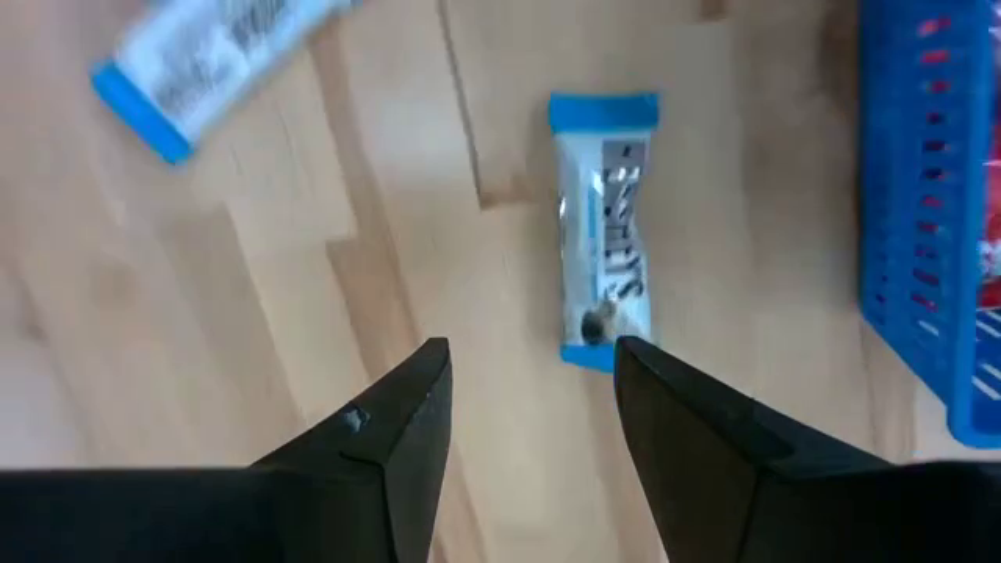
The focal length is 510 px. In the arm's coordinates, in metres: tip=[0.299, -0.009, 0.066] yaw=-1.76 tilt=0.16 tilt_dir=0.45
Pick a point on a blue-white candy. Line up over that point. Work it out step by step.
Blue-white candy: at (606, 235)
Going straight down, the gripper lands at: (549, 286)
Offset right in the picture ≈ 0.017 m
Offset up in the picture ≈ 0.021 m
Picture right, in the arm's axes = (cos(yaw), sin(yaw)) = (cos(-1.76), sin(-1.76)) = (-0.188, -0.982)
Picture up, in the arm's axes = (-sin(yaw), cos(yaw)) = (0.982, -0.188)
Move = offset right · picture right + offset up · picture up = 0.017 · (-0.188, -0.982) + 0.021 · (0.982, -0.188) = (0.017, -0.021) m
Target = tip + move = (0.299, -0.009) + (0.017, -0.021) = (0.316, -0.030) m
Length of the move = √(0.017² + (-0.021)²) = 0.027 m
Lined up before moving (within 0.02 m)? 0.027 ≥ 0.02, so no
